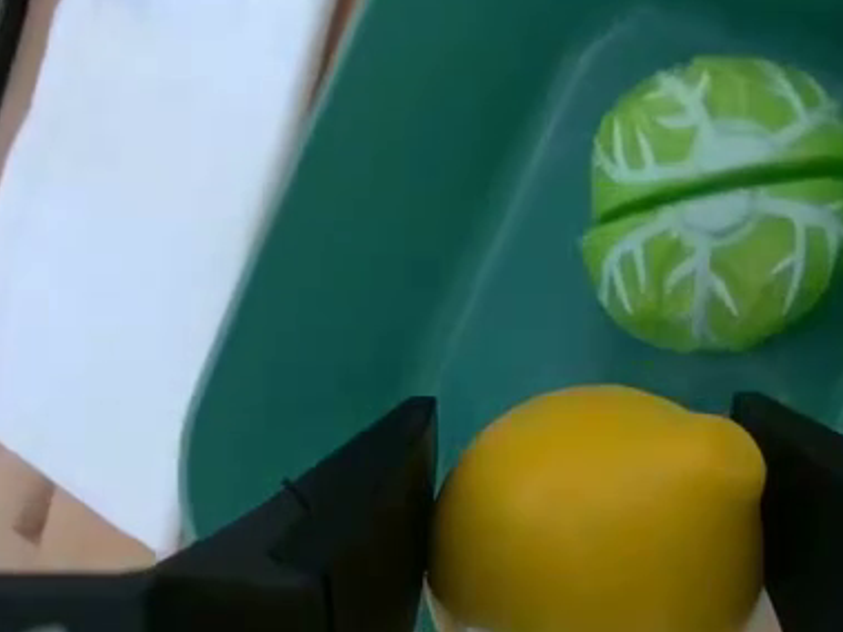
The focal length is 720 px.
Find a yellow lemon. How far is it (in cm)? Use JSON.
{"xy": [597, 564], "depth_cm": 7.7}
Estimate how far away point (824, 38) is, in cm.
14.1
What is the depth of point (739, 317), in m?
0.119
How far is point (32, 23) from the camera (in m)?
0.272
